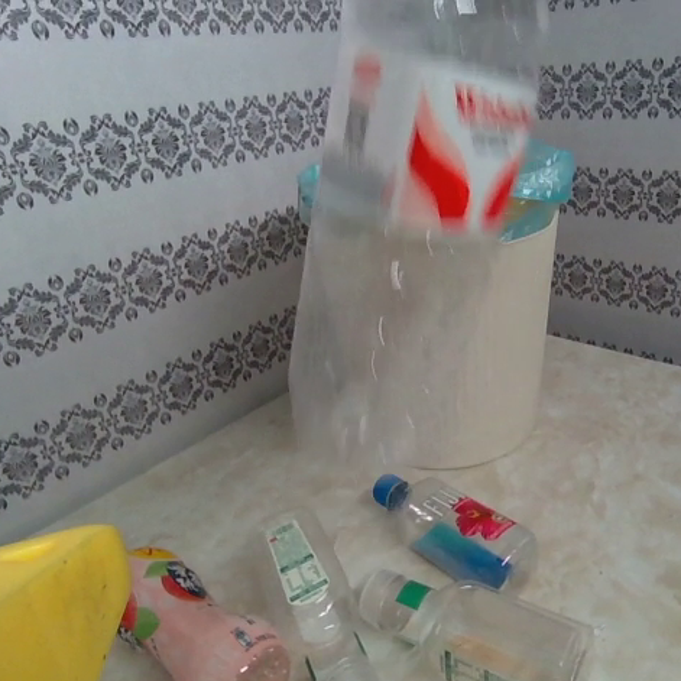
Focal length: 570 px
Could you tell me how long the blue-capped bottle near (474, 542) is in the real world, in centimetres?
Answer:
16.1 centimetres
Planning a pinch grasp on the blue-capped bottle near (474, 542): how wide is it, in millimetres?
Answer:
64 millimetres
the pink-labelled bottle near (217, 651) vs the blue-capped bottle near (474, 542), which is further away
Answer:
the blue-capped bottle
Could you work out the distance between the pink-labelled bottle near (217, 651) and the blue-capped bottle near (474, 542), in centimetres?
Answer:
19.8 centimetres
